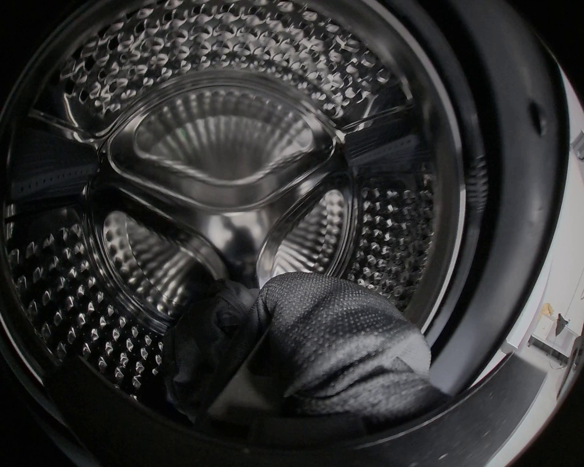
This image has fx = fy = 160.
Question: In this picture, how far from the camera is pixel (187,102)?
Answer: 6.5in

Question: In this picture, how far from the camera is pixel (198,226)?
Answer: 7.9in

Question: In this picture, how far from the camera is pixel (359,211)?
Answer: 11.6in

Question: In this picture, how far from the camera is pixel (175,127)?
Answer: 6.6in

Question: In this picture, how far from the camera is pixel (351,206)?
Answer: 11.9in

Question: In this picture, how far from the camera is pixel (224,186)?
Answer: 8.0in

Question: please estimate depth for pixel (342,193)
Answer: 11.5in

